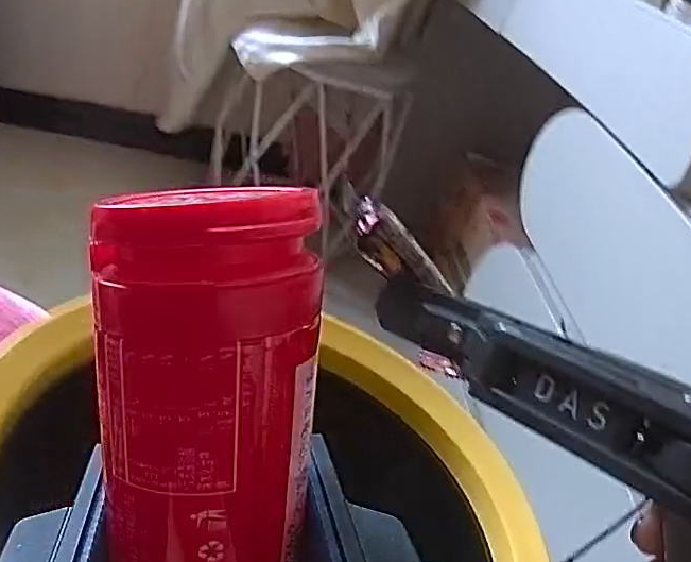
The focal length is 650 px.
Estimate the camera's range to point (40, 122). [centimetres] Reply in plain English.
The camera is separated from point (40, 122) by 141.2 cm.
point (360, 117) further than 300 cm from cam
No.
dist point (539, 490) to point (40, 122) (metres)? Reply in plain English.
The Euclidean distance from point (539, 490) to point (40, 122) measures 1.344 m.
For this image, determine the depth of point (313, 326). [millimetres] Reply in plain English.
Seen from the camera, point (313, 326) lies at a depth of 92 mm.
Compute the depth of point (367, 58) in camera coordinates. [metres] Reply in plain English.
Relative to the camera, point (367, 58) sits at a depth of 1.103 m.
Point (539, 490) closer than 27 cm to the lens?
No.
